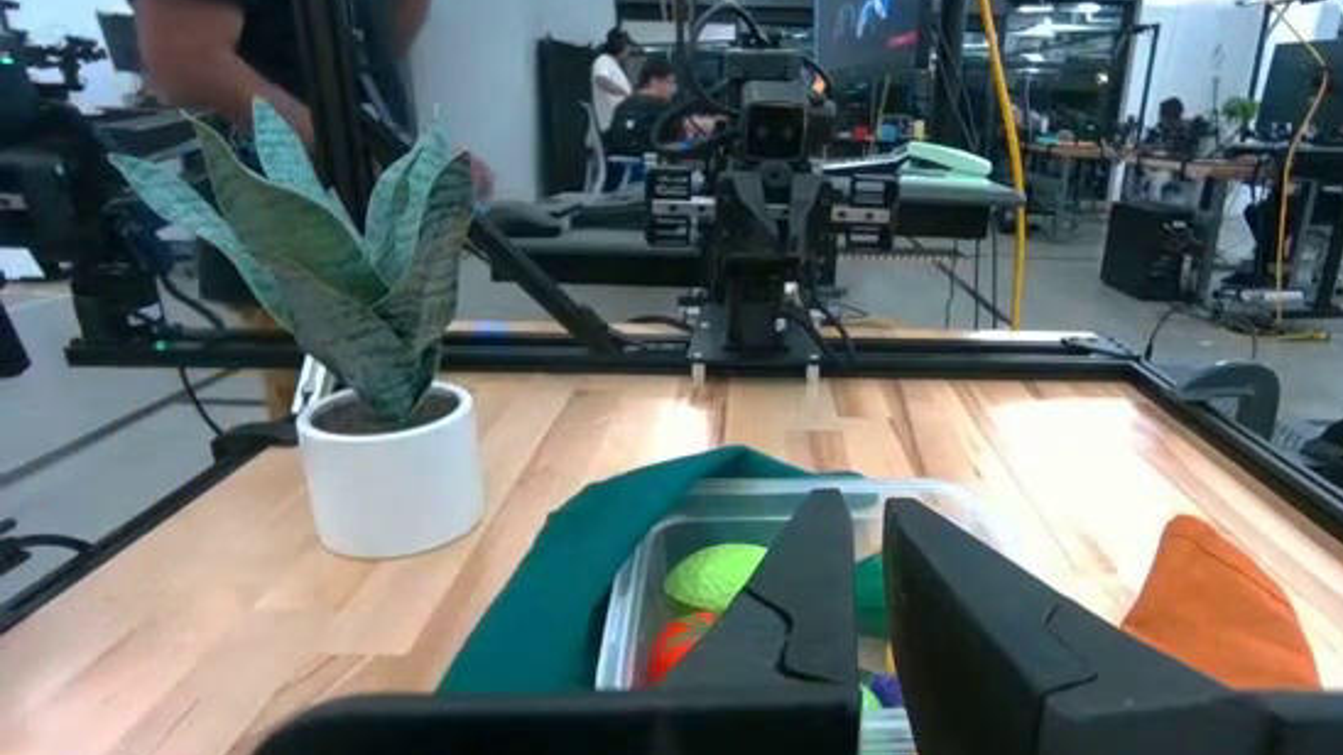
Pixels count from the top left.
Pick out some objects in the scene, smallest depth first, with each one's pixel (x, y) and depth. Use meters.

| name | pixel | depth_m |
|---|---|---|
| dark green cloth | [542, 633] | 0.295 |
| red ball | [684, 633] | 0.312 |
| lime green ball | [711, 577] | 0.339 |
| potted snake plant | [393, 457] | 0.431 |

